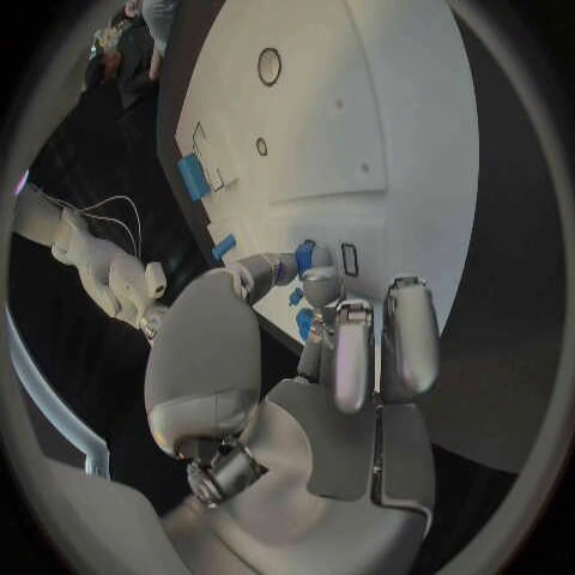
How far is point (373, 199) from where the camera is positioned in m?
0.086

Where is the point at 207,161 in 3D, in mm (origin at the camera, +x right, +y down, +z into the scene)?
(-97, -120, 156)

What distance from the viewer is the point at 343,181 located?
0.087 m

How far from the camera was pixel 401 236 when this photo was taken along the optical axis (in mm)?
85

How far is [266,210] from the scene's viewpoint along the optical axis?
0.160m

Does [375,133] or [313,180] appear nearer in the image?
[375,133]

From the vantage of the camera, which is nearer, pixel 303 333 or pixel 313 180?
pixel 313 180

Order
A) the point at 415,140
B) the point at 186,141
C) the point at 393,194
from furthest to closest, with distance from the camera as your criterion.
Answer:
the point at 186,141
the point at 393,194
the point at 415,140

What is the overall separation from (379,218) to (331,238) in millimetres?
39

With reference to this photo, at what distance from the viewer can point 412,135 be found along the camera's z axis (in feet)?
0.173

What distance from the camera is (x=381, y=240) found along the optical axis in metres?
0.093

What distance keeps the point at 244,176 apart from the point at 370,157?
0.127 m

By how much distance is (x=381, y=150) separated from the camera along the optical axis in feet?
0.214

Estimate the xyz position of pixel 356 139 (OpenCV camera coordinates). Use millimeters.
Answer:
(35, -63, 68)

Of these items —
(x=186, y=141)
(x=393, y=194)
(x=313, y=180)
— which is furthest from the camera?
(x=186, y=141)

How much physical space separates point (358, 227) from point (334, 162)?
1.46 inches

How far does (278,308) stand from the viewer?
0.296m

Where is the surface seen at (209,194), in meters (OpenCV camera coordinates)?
(-0.138, -0.128, 0.241)

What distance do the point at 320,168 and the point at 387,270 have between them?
0.237ft

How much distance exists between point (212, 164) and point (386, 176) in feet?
0.564

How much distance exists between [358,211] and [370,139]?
0.038 m

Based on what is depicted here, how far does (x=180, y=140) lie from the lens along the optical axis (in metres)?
0.206

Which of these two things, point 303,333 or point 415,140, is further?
point 303,333
